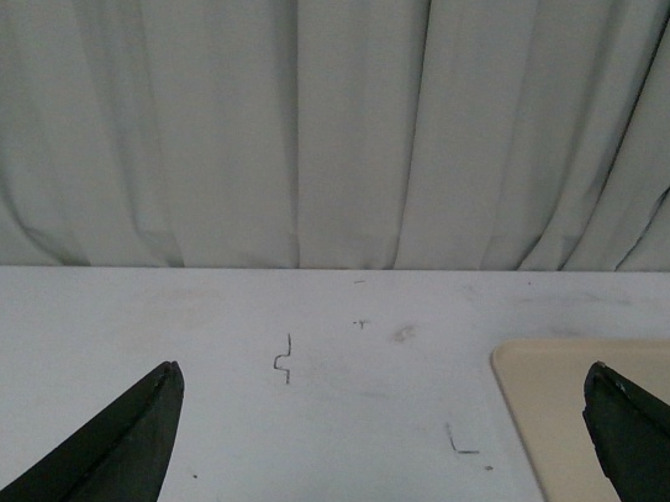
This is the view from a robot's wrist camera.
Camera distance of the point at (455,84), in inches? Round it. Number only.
19
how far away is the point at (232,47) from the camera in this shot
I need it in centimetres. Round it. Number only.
45
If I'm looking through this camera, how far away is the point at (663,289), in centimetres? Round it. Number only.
60
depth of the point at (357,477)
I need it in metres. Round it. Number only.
0.37
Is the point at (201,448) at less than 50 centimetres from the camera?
Yes
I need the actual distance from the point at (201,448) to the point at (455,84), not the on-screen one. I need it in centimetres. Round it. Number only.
39
